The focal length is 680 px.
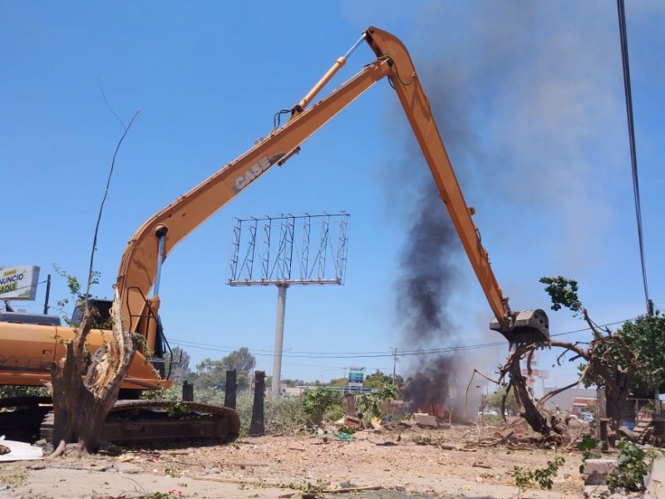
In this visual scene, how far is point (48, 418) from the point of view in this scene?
11438mm

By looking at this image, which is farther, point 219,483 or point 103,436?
point 103,436

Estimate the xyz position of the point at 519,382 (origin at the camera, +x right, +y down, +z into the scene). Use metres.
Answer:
(5.02, 3.57, 18.36)

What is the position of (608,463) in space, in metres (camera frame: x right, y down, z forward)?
(3.59, 2.78, 8.88)

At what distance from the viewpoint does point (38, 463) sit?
952 cm

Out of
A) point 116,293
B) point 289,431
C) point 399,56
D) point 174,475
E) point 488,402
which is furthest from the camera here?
point 488,402

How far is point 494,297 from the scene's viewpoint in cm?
1738

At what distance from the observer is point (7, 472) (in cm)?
875

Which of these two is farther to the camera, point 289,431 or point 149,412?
point 289,431

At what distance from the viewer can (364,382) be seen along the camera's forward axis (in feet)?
174

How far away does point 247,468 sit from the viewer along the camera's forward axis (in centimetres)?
1047

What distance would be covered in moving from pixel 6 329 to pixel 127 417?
270 centimetres

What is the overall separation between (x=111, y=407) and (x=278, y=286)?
118ft

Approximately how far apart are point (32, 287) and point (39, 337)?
32.1 m

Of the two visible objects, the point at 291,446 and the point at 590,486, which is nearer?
the point at 590,486

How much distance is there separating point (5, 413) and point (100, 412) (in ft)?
9.83

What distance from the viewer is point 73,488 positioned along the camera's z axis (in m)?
7.86

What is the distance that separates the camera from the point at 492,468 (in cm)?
1228

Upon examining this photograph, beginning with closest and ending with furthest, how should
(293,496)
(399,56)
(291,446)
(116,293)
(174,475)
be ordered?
(293,496) < (174,475) < (116,293) < (291,446) < (399,56)

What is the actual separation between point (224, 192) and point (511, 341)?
867 centimetres

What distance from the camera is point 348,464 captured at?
11.9 meters

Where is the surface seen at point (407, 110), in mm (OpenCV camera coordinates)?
(1834, -3394, 16641)

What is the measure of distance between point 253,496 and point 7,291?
39.6 m
